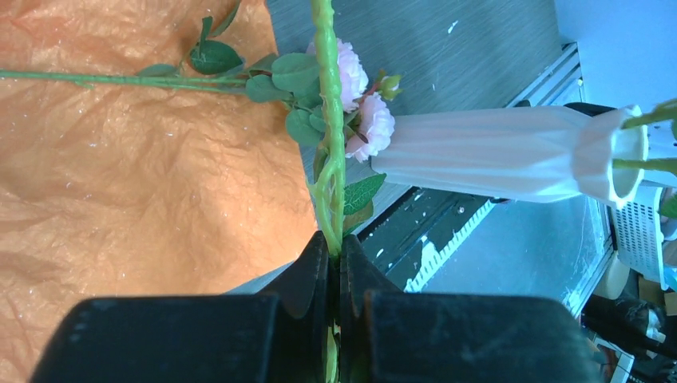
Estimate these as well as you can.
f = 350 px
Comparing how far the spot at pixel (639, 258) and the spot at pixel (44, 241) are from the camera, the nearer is the spot at pixel (44, 241).
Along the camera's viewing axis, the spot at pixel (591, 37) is 64.1 centimeters out.
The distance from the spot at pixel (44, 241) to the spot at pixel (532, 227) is 71.4 centimeters.
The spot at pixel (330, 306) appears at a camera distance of 9.1 centimeters.
